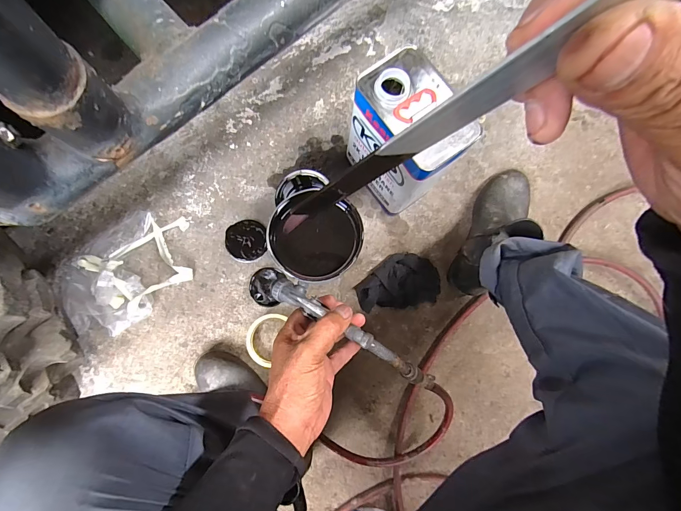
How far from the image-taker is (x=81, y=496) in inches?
9.09

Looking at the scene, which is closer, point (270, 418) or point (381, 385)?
point (270, 418)

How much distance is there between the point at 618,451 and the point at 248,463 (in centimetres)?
27.0

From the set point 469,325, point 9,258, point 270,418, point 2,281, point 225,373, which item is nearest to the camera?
point 270,418

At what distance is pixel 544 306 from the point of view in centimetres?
38.6

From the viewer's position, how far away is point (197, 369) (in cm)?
59.6

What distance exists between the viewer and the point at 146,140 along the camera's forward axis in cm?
25.7

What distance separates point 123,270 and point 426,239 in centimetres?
58.3

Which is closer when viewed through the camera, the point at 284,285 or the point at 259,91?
the point at 284,285

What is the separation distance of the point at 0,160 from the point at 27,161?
0.060 ft

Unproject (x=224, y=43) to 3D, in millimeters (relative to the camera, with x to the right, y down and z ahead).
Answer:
(-89, -162, 253)

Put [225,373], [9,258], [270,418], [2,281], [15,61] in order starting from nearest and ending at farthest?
1. [15,61]
2. [270,418]
3. [2,281]
4. [9,258]
5. [225,373]

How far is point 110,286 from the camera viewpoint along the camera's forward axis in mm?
543

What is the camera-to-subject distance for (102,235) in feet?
2.12

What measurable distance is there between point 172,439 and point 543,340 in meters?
0.37

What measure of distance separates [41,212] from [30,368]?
0.25 m

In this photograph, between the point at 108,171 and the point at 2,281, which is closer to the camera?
the point at 108,171

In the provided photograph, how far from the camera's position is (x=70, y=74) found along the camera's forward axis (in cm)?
17.4

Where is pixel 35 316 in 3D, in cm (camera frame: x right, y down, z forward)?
(-33.0, 6.6, 35.2)

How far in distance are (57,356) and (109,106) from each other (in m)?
0.34

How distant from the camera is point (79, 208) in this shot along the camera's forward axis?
66.2 cm

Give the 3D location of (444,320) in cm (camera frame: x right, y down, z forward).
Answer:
(19.7, 12.4, 66.1)

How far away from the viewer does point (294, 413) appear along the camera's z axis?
0.946 ft
